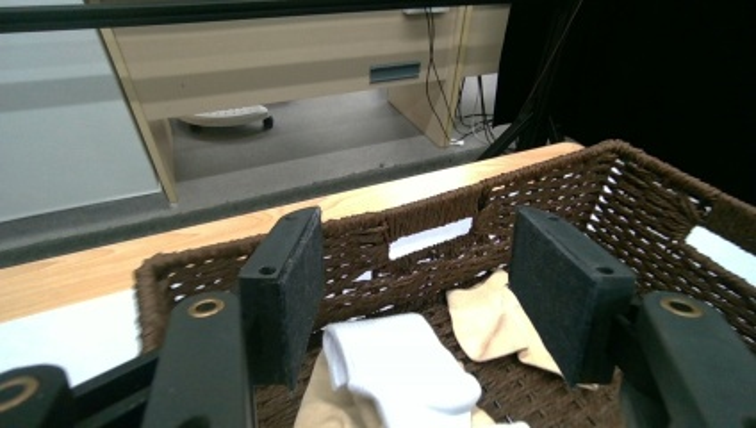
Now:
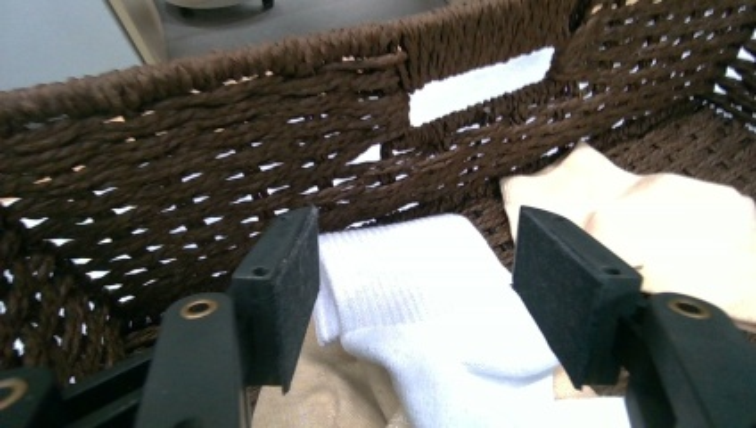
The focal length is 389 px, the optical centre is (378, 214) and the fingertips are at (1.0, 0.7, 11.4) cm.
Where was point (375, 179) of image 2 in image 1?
[367, 290]
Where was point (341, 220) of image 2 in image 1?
[344, 315]
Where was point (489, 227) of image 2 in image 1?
[439, 323]
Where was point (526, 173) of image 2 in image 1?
[464, 288]
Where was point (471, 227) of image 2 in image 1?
[427, 322]
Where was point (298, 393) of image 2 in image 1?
[318, 420]
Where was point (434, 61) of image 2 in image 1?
[403, 228]
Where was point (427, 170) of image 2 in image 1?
[398, 285]
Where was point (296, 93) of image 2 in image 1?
[330, 245]
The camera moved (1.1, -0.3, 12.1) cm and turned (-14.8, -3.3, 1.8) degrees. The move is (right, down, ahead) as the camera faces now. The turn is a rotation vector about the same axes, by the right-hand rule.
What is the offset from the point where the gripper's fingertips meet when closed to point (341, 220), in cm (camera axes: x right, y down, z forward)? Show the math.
Same point in image 1: (344, 315)
Lens distortion: small
With the camera's turn undone = (344, 315) rotated by (14.8, 3.3, -1.8) degrees = (369, 213)
Disparity in x = 369 - 341 = 28 px
Pixels from centre = 369 - 378 = -9 px
Depth = (focal length · move right - pixels from centre · move ahead) / disparity = (389 · 1.1 - (-9) · 12.1) / 28 = (427.9 - (-108.9)) / 28 = 536.8 / 28 = 19.2 cm
Right of the camera = (x - centre x) · depth / focal length = (341 - 378) · 19.2 / 389 = -1.8 cm
Down from the camera = (y - centre y) · depth / focal length = (220 - 214) · 19.2 / 389 = 0.3 cm
Offset = (right, down, depth) - fingertips = (-1.8, 0.3, 19.2) - (1.0, 0.7, 11.4) = (-2.8, -0.4, 7.8) cm
Between the fingers? no
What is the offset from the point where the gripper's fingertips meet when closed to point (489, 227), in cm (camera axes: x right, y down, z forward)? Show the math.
Same point in image 1: (439, 323)
Lens distortion: small
With the camera's turn undone = (439, 323) rotated by (14.8, 3.3, -1.8) degrees = (461, 218)
Disparity in x = 461 - 489 = -28 px
Pixels from centre = 461 - 378 = 83 px
Depth = (focal length · move right - pixels from centre · move ahead) / disparity = (389 · 1.1 - 83 · 12.1) / (-28) = (427.9 - 1004.3) / (-28) = -576.4 / (-28) = 20.6 cm
Right of the camera = (x - centre x) · depth / focal length = (489 - 378) · 20.6 / 389 = 5.9 cm
Down from the camera = (y - centre y) · depth / focal length = (227 - 214) · 20.6 / 389 = 0.7 cm
Offset = (right, down, depth) - fingertips = (5.9, 0.7, 20.6) - (1.0, 0.7, 11.4) = (4.9, 0.0, 9.2) cm
Between the fingers? no
